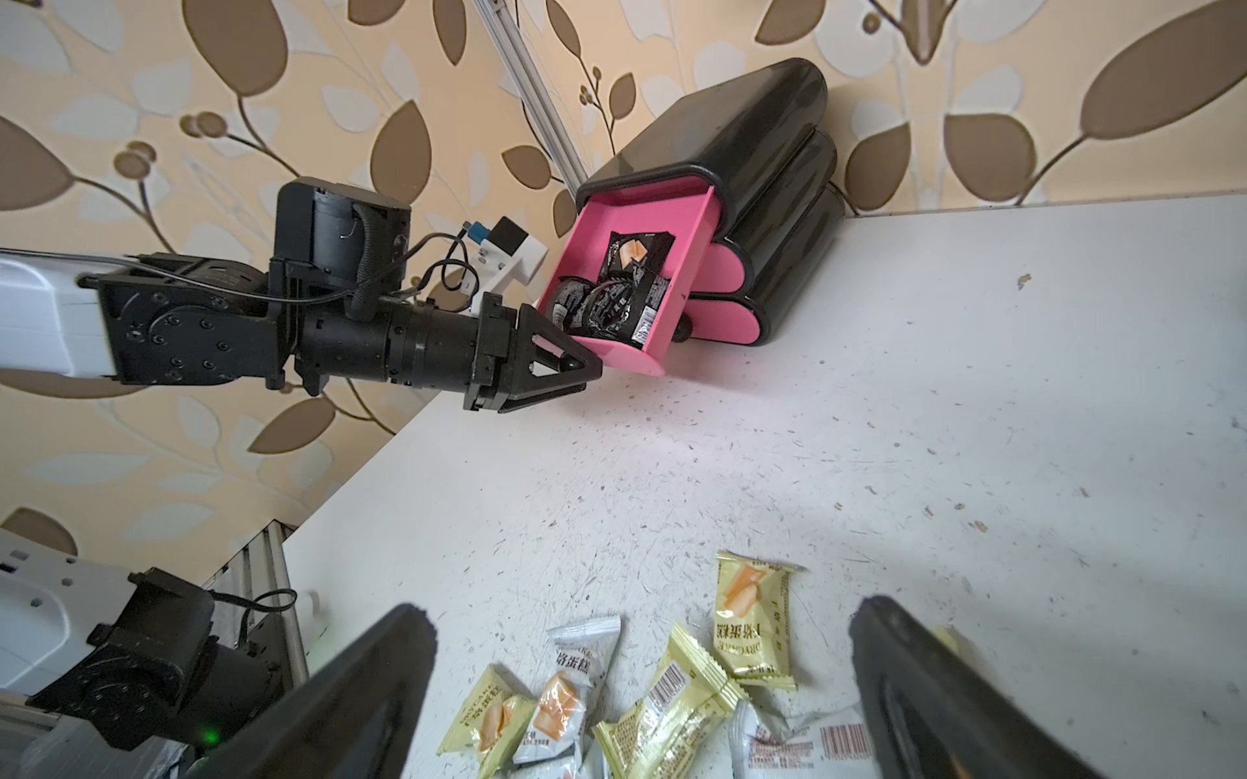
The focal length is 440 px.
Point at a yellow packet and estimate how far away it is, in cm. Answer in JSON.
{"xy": [751, 602], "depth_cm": 26.5}
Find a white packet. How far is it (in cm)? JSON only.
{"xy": [582, 642], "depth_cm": 31.0}
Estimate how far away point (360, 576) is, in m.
0.482
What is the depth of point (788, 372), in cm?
40.7
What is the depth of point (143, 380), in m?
0.246
